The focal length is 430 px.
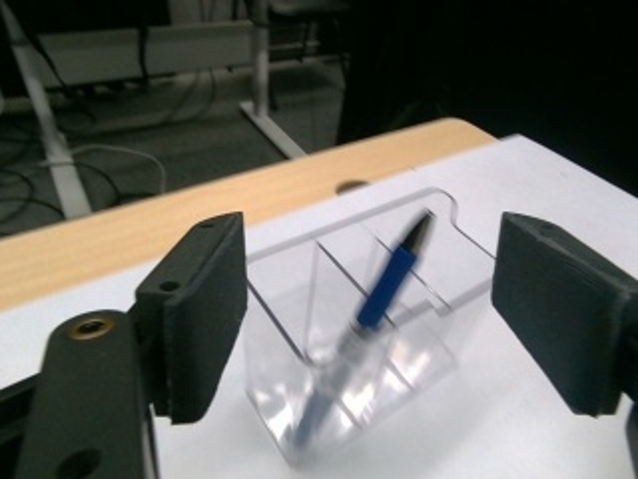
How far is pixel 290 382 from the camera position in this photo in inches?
7.10

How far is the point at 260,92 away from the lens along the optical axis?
5.551ft

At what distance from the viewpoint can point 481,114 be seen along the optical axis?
114.4 centimetres

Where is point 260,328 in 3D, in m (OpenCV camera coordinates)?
(-0.025, 0.039, 0.190)

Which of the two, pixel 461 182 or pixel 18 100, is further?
pixel 18 100

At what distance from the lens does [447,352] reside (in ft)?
0.853

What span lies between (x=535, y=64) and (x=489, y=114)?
0.200 metres

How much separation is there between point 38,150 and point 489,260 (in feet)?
5.686

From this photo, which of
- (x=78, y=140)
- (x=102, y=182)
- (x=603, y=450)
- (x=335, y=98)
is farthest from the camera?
(x=335, y=98)

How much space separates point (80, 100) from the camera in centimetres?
180.7

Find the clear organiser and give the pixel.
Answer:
[337, 330]

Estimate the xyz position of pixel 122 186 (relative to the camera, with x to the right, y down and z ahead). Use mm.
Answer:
(-637, -172, 1442)

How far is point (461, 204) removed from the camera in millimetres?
410

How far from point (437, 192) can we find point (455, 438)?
14.0 cm

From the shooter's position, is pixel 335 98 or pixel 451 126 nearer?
pixel 451 126

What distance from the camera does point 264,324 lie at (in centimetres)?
18.4

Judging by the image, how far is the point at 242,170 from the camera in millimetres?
1565

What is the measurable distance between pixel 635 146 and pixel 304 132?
49.48 inches
